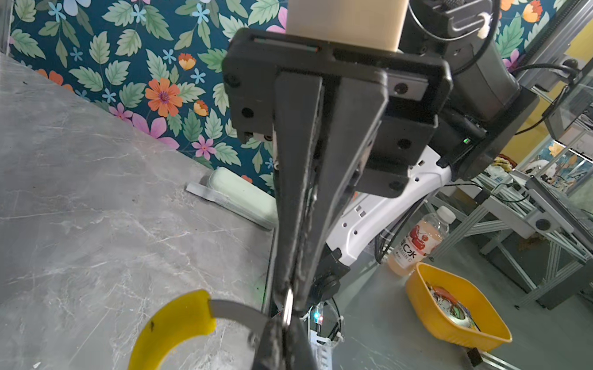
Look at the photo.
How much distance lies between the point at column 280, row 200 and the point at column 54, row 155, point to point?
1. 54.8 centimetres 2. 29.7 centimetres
1
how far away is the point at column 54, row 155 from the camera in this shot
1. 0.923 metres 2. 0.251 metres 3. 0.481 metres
3
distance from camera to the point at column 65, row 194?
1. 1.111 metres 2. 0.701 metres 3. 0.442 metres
3
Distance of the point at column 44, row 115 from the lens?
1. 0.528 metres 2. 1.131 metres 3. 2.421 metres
1
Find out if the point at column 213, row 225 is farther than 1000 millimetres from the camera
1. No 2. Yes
1
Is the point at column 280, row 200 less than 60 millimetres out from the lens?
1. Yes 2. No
2
